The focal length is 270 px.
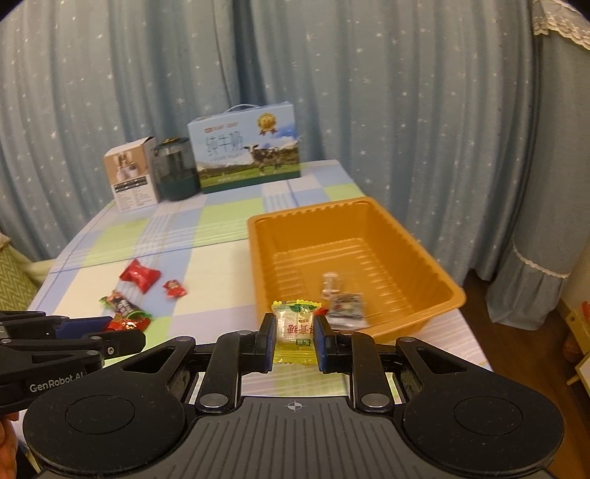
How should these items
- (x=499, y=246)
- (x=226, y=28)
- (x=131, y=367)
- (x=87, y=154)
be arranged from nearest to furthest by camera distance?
(x=131, y=367) < (x=226, y=28) < (x=87, y=154) < (x=499, y=246)

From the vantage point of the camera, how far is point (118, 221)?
650mm

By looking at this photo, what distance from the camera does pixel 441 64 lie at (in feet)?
2.399

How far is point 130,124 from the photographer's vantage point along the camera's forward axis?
29.85 inches

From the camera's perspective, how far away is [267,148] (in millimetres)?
675

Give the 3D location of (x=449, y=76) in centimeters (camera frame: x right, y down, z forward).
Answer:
(58.0, -66.9, 75.4)

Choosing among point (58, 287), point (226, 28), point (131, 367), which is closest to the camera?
point (131, 367)

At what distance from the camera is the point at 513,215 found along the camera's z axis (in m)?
1.037

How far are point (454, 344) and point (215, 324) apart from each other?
304mm

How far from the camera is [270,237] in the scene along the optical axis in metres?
0.447

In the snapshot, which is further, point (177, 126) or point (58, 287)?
point (177, 126)

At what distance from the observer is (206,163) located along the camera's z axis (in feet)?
2.208

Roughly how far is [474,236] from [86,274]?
1.391m

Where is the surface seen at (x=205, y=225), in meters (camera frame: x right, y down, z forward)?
(-0.190, -0.062, 0.566)

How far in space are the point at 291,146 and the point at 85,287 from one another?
591mm

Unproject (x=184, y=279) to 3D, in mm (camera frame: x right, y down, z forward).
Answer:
(-182, 40, 434)

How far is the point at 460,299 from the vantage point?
0.249 metres

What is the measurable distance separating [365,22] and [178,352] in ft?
3.217

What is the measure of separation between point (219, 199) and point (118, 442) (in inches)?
26.58

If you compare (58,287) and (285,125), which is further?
(285,125)

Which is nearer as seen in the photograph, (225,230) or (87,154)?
(225,230)

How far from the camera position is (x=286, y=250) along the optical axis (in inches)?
18.09

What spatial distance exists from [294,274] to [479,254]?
133.3 cm
